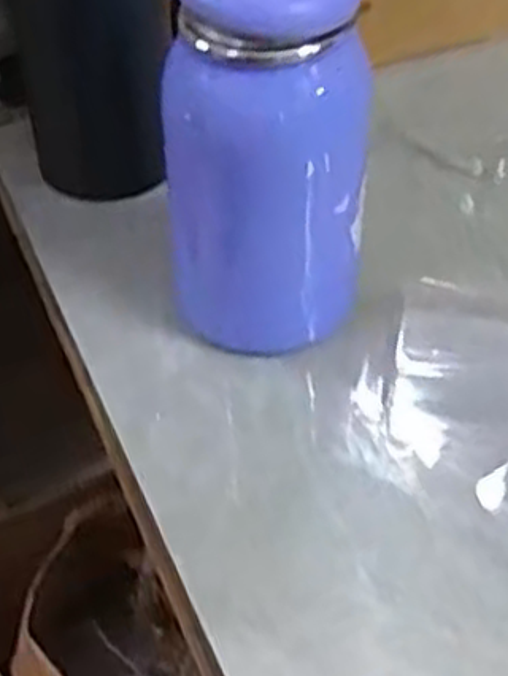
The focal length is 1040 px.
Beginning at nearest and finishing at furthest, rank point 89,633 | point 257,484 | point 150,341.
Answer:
point 257,484 → point 150,341 → point 89,633

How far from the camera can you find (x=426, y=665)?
0.329 meters

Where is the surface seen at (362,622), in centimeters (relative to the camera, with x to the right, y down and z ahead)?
(3.4, 9.0, 34.1)

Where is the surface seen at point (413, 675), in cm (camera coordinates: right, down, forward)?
(4.7, 10.1, 32.7)

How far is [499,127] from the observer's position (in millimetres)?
533

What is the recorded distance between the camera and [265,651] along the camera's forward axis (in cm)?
33.3

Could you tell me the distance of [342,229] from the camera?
39.7 centimetres

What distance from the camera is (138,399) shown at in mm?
412

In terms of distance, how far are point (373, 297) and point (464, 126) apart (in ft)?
0.492

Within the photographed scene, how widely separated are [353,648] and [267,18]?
0.200m

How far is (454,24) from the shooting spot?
575 millimetres

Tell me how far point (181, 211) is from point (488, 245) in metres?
0.149

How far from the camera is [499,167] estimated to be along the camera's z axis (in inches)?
19.92

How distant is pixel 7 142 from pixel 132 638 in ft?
1.135

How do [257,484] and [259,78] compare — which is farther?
[257,484]

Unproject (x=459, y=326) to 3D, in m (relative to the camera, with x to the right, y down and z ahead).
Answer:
(0.082, -0.005, 0.432)

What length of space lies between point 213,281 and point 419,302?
8.7cm

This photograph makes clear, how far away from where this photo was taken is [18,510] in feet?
2.557

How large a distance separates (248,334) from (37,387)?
1.435ft

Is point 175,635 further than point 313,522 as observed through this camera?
Yes

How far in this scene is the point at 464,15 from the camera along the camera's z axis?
573 mm

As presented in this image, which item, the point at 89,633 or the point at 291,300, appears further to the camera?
the point at 89,633

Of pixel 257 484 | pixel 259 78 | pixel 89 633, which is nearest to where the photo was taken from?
pixel 259 78
